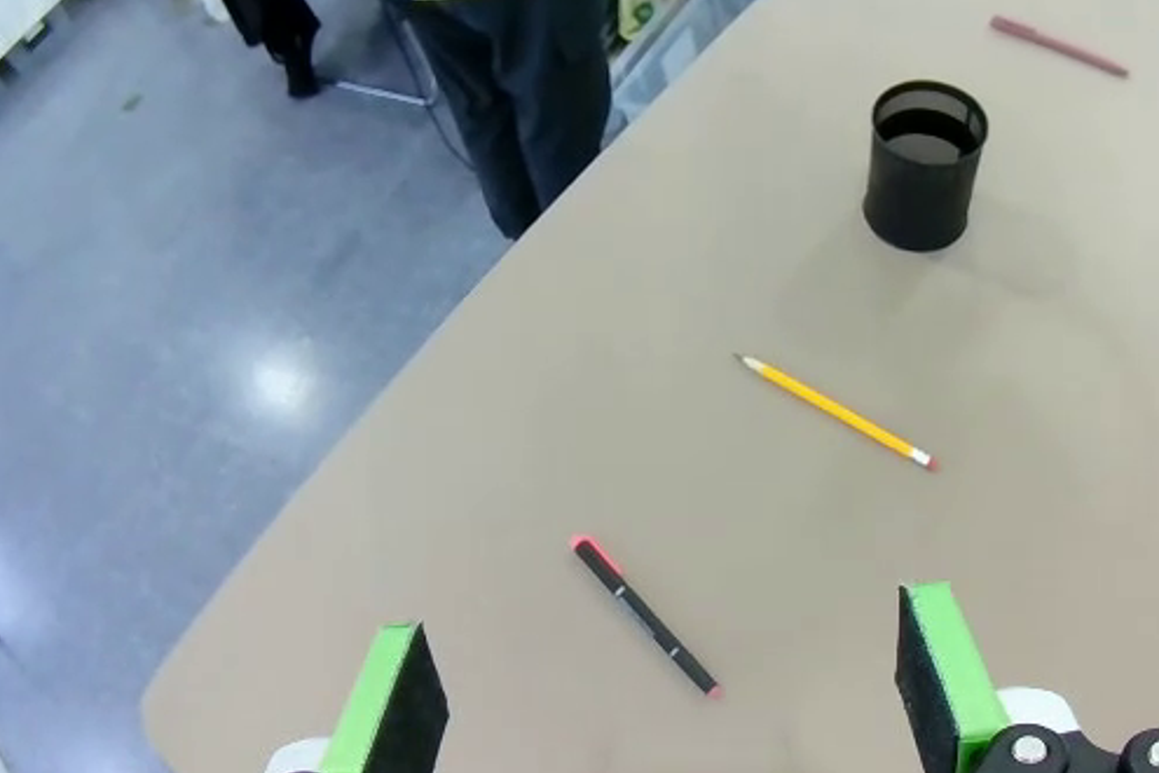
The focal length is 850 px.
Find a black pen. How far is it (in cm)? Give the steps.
Location: (645, 614)
Opposite edges: (576, 538), (715, 690)
Apparent size = sqrt((715 - 576)^2 + (690 - 538)^2) = 206 px
Physical size: about 13.2 cm
Distance = focal length * physical size / apparent size = 850 * 13.2 / 206 = 54.5 cm
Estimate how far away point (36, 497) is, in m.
1.795
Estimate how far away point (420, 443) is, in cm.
60.4
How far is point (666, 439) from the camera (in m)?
0.579
